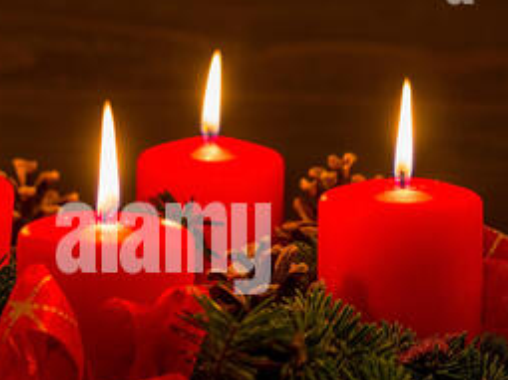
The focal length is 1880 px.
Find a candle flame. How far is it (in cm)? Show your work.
Location: (108, 170)
Endpoints: (108, 102), (108, 221)
Apparent size = 221 - 102 = 119 px
True size ≈ 4.2 cm
Depth = focal length · true size / apparent size = 1880 · 4.2 / 119 = 66.4 cm
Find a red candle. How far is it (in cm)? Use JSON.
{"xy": [102, 245], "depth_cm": 63.6}
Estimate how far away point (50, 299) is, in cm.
61.6
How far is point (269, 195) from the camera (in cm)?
79.9
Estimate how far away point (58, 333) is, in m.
0.61
